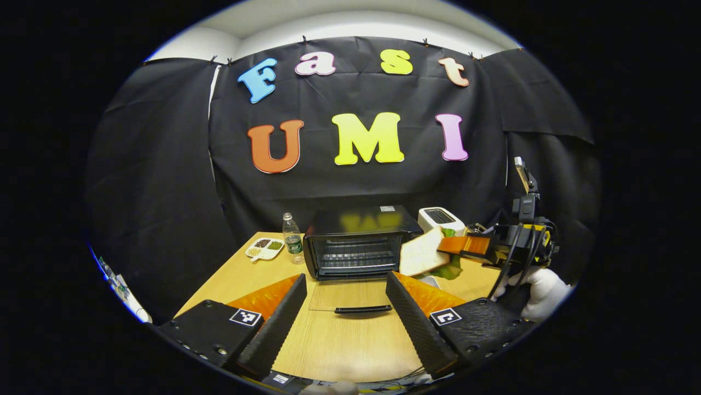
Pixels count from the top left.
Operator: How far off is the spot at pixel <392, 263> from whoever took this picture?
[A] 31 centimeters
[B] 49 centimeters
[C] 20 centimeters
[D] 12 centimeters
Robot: B
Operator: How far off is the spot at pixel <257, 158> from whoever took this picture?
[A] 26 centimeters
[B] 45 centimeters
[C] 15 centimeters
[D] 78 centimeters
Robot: D
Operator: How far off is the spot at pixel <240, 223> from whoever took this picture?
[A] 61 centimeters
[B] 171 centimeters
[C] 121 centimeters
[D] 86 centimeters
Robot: D
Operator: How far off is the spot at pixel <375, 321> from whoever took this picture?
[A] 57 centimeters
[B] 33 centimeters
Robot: B
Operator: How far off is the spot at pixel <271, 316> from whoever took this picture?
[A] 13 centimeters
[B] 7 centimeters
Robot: B
